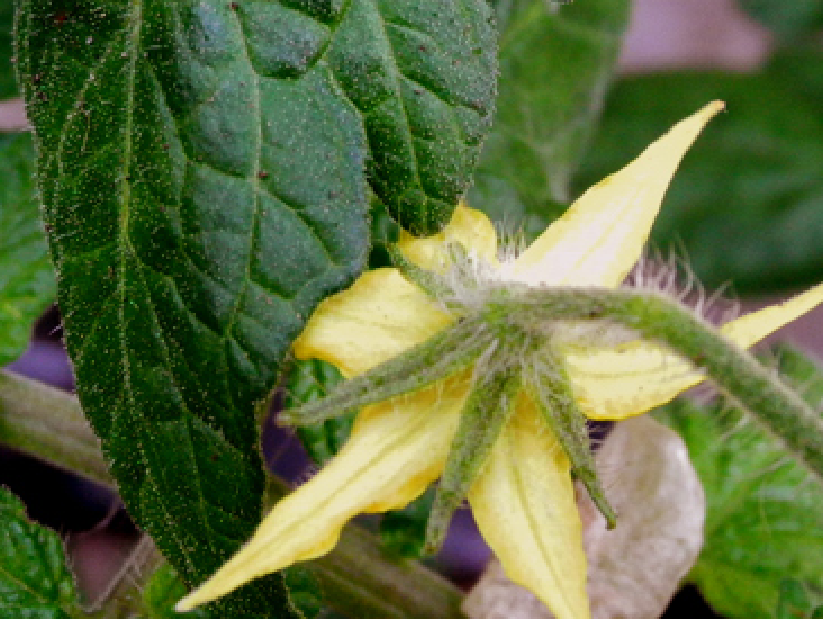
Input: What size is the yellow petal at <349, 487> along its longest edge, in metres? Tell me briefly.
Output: 0.016 meters end to end.
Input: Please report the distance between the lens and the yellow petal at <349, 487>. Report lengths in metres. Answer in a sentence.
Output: Its depth is about 0.101 meters.
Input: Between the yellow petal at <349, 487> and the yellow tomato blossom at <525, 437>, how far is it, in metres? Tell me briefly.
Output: Just about 0.008 meters.
